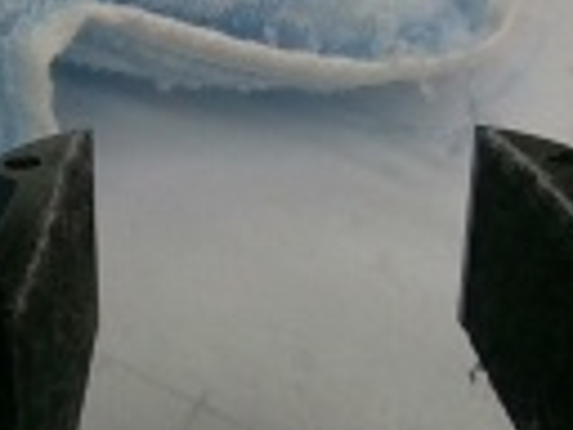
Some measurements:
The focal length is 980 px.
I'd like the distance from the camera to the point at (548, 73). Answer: From the viewpoint of this photo, the point at (548, 73) is 0.194 m away.
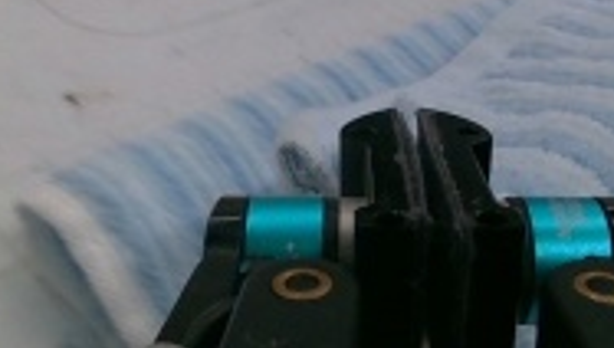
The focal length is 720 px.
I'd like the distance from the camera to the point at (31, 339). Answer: From the viewpoint of this photo, the point at (31, 339) is 0.152 m away.
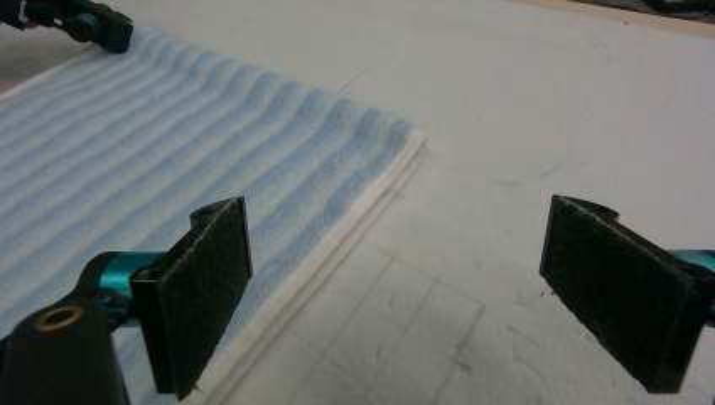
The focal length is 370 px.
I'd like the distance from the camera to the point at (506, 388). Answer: From the viewpoint of this photo, the point at (506, 388) is 0.118 m away.
